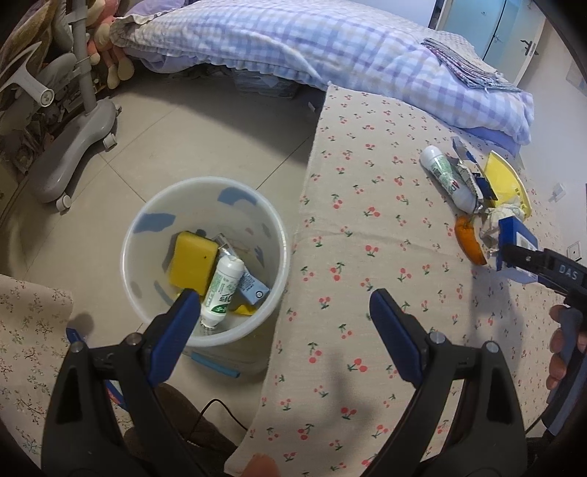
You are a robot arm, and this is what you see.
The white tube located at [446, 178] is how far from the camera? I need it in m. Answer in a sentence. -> The camera is 0.233 meters from the white tube located at [446, 178].
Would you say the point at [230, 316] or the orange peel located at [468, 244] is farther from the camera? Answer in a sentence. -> The farther one is the point at [230, 316].
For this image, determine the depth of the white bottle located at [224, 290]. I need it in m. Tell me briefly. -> 0.288 meters from the camera.
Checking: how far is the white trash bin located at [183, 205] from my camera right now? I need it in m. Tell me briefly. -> 0.267 meters or so.
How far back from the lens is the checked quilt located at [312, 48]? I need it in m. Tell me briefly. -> Estimated at 0.401 meters.
